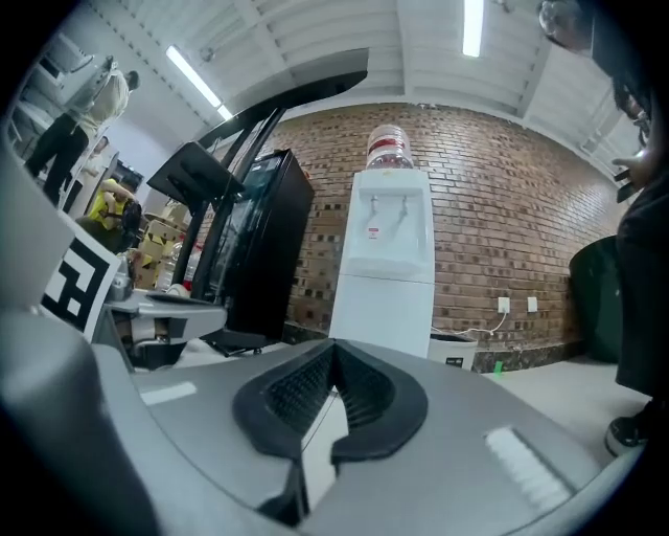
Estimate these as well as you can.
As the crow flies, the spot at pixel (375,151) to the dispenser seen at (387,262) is 59.1 cm.
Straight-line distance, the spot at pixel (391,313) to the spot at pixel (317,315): 54.2 cm.
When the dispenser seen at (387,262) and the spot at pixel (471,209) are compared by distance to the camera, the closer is the dispenser seen at (387,262).
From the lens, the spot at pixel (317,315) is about 87.6 cm away.
